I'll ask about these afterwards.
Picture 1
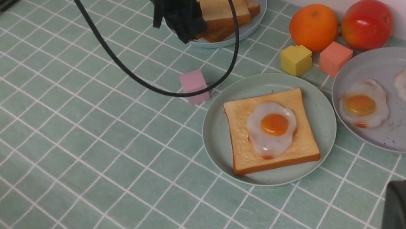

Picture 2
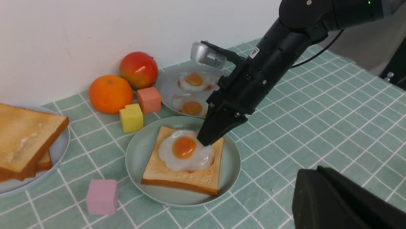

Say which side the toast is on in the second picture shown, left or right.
Left
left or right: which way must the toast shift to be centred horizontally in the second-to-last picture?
Left
